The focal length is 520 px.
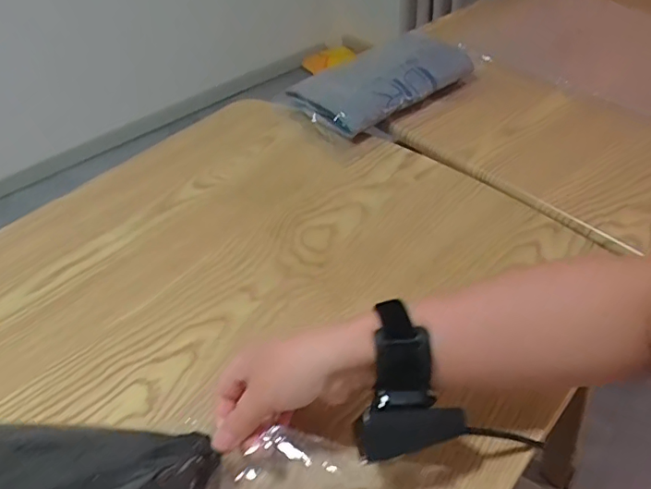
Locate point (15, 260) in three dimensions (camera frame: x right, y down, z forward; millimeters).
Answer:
(-341, 17, 567)

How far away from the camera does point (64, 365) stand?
1.553ft

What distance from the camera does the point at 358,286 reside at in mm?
512

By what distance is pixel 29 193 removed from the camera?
6.415 ft

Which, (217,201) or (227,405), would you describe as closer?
(227,405)

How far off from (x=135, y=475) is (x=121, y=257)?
27.4 centimetres

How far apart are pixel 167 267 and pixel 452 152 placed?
364 mm

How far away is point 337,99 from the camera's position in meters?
0.704

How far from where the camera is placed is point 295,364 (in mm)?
331

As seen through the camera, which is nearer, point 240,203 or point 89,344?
point 89,344

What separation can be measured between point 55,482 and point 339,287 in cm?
28.3

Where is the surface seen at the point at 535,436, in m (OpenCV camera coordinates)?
(0.159, 0.146, 0.391)

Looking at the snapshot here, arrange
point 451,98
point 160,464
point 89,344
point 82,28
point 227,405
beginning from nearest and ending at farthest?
point 160,464 < point 227,405 < point 89,344 < point 451,98 < point 82,28

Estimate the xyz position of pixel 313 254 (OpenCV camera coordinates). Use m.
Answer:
(-0.013, 0.011, 0.543)

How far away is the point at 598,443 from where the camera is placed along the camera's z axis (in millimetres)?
1026

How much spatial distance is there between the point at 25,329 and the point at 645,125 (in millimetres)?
788

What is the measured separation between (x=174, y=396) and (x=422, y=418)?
0.217 metres

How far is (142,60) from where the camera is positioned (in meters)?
2.175

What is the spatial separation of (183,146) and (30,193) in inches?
58.38

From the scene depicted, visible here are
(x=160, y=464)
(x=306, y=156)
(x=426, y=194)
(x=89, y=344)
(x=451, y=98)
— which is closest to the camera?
(x=160, y=464)

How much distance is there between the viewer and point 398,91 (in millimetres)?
694

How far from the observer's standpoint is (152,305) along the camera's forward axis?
0.504m

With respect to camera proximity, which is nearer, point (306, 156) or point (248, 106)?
point (306, 156)
